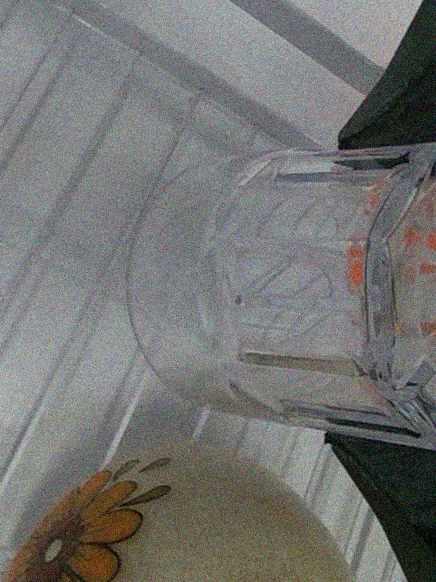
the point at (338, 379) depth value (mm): 120
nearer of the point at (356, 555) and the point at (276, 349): point at (276, 349)
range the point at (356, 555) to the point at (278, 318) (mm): 207
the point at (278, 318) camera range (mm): 127
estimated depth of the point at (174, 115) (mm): 270
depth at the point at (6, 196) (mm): 240
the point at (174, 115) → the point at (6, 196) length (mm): 82
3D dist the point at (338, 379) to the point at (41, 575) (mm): 105
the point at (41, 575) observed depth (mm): 169
